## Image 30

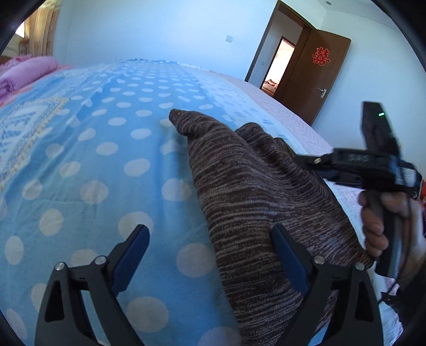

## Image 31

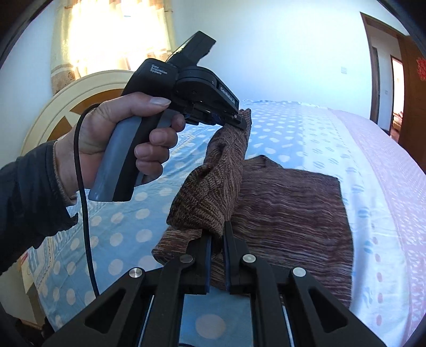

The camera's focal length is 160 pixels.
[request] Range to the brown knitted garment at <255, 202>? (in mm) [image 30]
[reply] 125
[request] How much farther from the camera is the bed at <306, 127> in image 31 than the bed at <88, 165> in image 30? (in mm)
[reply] 393
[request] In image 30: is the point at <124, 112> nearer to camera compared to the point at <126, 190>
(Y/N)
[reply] N
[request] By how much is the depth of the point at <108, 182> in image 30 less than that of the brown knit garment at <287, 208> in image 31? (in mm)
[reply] 89
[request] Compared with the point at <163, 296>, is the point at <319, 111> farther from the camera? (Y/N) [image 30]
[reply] Y
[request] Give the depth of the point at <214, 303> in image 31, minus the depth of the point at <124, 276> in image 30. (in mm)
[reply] 75
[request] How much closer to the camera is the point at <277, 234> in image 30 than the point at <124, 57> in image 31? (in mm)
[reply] 873
